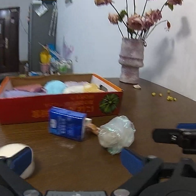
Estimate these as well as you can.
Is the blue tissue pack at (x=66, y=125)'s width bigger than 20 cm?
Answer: No.
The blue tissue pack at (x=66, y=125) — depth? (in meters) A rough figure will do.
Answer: 0.31 m.
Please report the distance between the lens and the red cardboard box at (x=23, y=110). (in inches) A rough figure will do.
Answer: 14 in.
